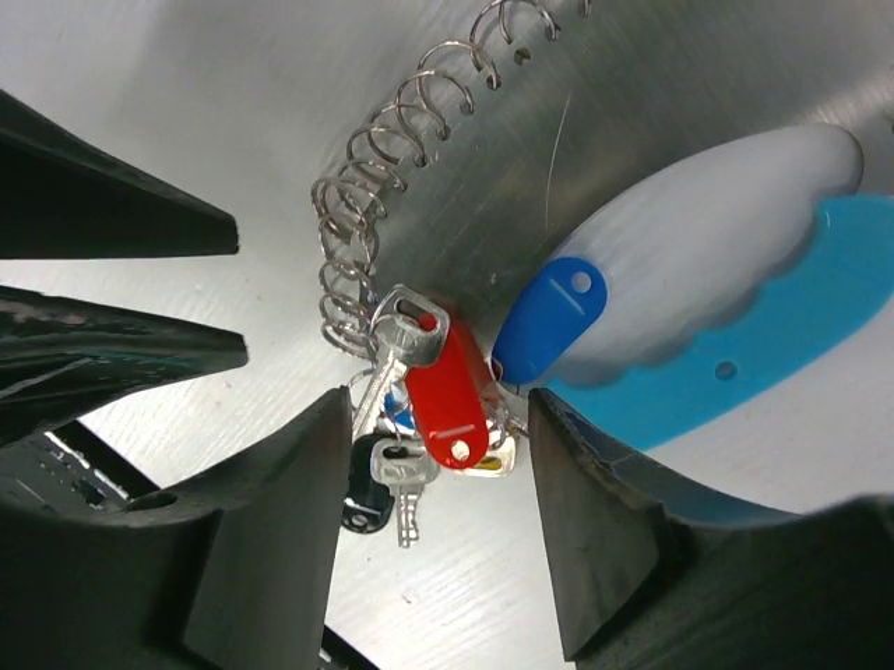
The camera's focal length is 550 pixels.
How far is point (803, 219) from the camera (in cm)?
15.0
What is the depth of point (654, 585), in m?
0.06
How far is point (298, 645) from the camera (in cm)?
9.7
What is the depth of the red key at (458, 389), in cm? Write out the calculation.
Actual size ≈ 2.6 cm
Opposite edges: (412, 401), (492, 382)
Size in pixels = sqrt((492 - 412)^2 + (401 - 382)^2) = 82 px
Depth = focal length * actual size / size in pixels = 550 * 2.6 / 82 = 17.4 cm
